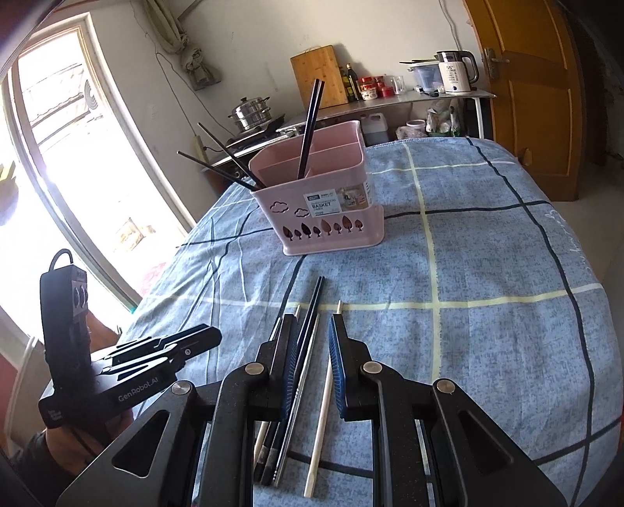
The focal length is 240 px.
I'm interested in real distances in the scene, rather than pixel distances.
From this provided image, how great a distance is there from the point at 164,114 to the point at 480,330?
1797mm

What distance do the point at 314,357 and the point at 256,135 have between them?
54.00 inches

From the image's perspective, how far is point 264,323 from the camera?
272 millimetres

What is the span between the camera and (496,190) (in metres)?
0.278

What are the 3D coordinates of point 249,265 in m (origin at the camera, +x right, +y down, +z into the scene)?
(-0.093, 0.006, 0.358)

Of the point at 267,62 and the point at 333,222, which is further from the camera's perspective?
the point at 267,62

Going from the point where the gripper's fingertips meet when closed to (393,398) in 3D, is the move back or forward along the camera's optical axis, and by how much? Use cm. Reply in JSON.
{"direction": "back", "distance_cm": 6.7}

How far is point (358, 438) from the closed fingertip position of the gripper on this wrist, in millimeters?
110

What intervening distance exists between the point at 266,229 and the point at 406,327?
29.7cm

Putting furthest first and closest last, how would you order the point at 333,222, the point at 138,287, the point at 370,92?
the point at 138,287, the point at 370,92, the point at 333,222

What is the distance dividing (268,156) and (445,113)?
1384 millimetres

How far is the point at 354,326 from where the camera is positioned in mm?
228

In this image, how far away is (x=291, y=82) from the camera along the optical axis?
1.335 meters

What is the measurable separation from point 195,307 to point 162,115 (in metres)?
1.509

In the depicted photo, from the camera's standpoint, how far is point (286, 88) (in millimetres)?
1377

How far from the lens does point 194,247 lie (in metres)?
0.498

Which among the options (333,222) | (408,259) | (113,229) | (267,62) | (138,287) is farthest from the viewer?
(113,229)

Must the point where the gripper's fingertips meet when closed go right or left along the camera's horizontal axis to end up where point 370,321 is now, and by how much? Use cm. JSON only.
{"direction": "right", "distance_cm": 5.7}

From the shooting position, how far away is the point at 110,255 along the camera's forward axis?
9.419 feet

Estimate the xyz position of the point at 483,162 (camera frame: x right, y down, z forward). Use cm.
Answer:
(33.5, -19.4, 34.6)

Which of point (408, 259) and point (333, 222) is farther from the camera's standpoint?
point (333, 222)

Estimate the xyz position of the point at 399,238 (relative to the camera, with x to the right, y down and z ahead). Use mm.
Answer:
(114, -30, 290)

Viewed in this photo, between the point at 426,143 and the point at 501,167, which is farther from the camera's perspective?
the point at 426,143

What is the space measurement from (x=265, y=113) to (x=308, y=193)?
1.394 meters

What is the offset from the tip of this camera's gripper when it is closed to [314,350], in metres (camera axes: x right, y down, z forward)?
(0.003, 0.050, 0.094)

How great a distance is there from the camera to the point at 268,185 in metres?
0.319

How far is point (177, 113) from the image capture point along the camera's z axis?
3.995 ft
